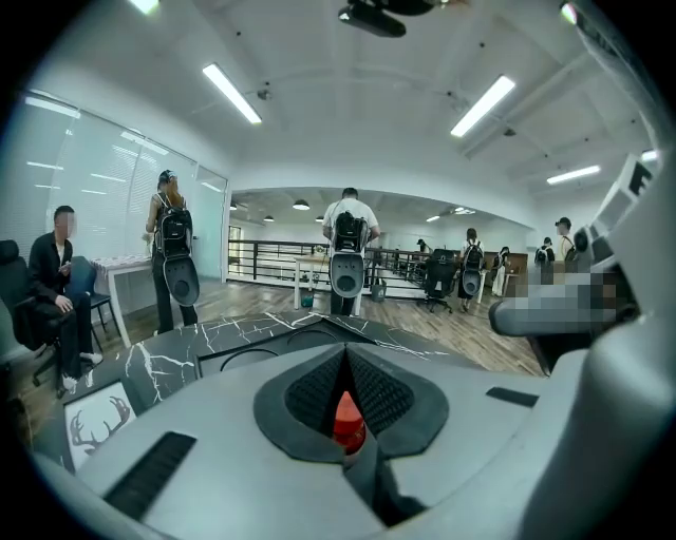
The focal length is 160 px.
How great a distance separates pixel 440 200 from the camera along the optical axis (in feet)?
9.455

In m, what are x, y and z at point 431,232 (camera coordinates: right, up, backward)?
(2.897, 1.135, -4.681)

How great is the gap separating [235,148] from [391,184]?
3526 mm

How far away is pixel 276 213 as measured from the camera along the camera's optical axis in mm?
4808

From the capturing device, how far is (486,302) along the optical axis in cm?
316.4

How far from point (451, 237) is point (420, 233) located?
45.27 inches

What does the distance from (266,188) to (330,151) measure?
1.539 m

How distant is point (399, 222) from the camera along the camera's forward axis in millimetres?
4695

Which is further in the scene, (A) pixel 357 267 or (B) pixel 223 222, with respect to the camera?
(B) pixel 223 222

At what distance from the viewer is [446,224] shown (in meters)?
4.590

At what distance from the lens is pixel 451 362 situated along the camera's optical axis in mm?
284

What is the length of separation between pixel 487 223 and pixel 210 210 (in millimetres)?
7891

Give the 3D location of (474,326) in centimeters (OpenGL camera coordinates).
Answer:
(202.0, -89.4, -192.3)

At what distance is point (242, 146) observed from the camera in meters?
2.872

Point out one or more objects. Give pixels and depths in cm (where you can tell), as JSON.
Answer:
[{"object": "red cap", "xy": [348, 415]}, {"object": "black box", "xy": [248, 357], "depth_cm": 18.5}]

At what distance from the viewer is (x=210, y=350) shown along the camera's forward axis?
259mm

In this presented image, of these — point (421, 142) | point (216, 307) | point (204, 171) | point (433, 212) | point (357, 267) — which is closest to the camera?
point (357, 267)

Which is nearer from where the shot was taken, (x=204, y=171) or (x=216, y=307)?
(x=216, y=307)
